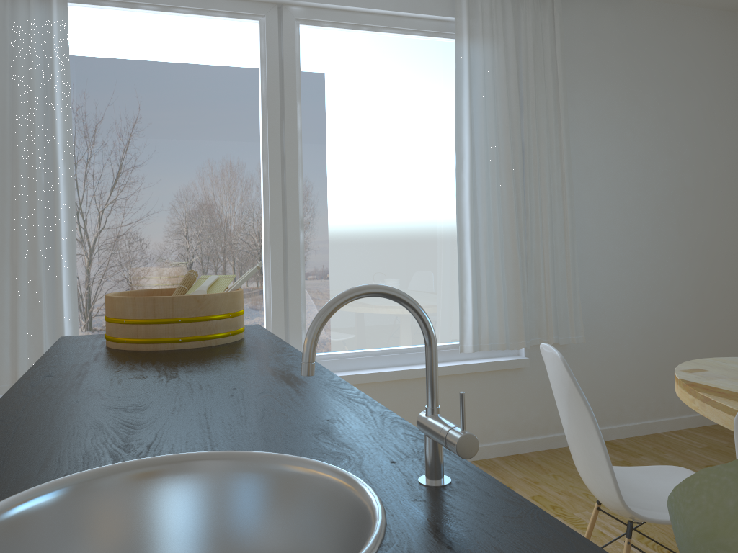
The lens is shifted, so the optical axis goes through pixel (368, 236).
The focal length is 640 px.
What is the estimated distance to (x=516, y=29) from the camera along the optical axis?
3.65 meters

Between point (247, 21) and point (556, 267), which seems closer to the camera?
point (247, 21)

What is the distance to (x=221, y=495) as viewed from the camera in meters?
0.77

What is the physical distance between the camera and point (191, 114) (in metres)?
3.16

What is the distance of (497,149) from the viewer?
354 cm

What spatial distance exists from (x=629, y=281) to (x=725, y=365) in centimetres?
157

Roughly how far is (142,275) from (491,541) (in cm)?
280

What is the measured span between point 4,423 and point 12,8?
2.42 metres

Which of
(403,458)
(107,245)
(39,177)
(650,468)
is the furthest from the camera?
(107,245)

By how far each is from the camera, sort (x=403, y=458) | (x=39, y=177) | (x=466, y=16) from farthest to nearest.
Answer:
(x=466, y=16) > (x=39, y=177) > (x=403, y=458)

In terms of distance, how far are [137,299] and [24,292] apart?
1.41 metres

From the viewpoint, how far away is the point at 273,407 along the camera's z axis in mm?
1016

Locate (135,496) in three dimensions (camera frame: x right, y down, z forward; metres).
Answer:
(-0.27, 0.31, 0.75)

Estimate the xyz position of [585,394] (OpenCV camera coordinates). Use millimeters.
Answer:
(1286, 939, 3788)

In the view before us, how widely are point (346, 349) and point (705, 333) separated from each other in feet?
7.85

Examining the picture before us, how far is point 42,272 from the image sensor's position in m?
2.76

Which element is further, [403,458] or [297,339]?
[297,339]

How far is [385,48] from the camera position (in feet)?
11.5

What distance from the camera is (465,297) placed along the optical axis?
3.48m

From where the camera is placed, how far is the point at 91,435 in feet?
2.91

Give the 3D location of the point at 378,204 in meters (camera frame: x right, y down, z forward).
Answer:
(0.05, -0.18, 3.48)

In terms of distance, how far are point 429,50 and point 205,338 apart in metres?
2.47

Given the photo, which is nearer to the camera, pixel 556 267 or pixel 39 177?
pixel 39 177
